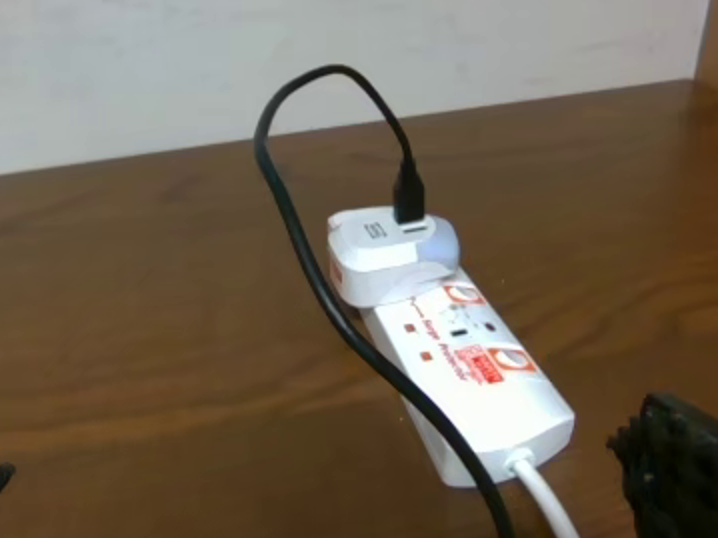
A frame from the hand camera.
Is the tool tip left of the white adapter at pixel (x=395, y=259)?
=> Yes
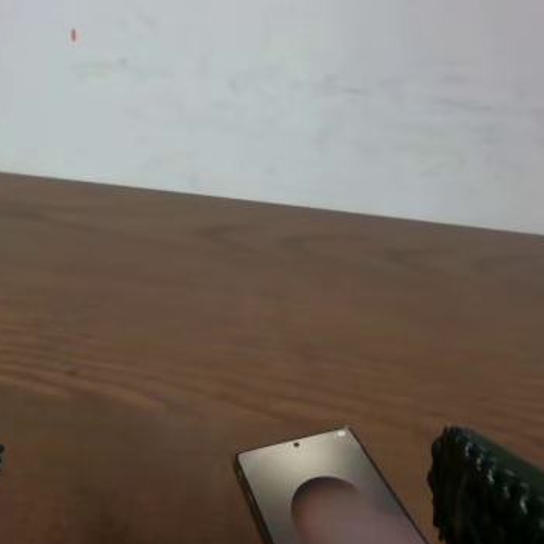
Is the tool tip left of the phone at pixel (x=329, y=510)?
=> Yes
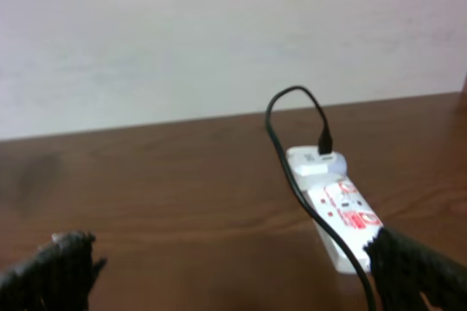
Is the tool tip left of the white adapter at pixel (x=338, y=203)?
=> Yes
